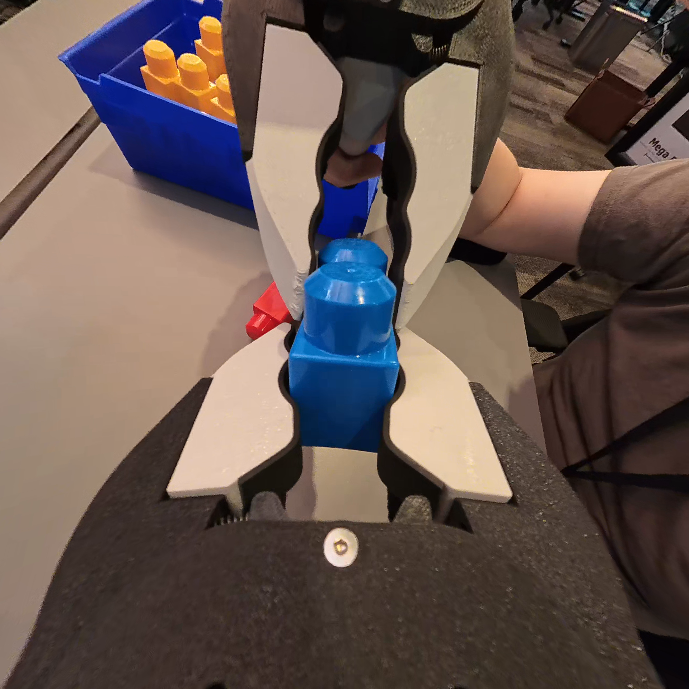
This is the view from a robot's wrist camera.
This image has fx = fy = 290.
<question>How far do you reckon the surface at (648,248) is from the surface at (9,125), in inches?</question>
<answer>About 27.3 in.</answer>
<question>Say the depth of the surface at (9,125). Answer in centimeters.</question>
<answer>About 32.6 cm.</answer>
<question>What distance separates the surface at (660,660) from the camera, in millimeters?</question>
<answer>About 409 mm.</answer>
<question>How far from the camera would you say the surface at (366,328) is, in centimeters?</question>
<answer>About 8.1 cm.</answer>
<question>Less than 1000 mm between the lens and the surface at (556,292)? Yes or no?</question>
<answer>No.</answer>
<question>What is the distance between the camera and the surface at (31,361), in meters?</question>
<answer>About 0.239 m.</answer>
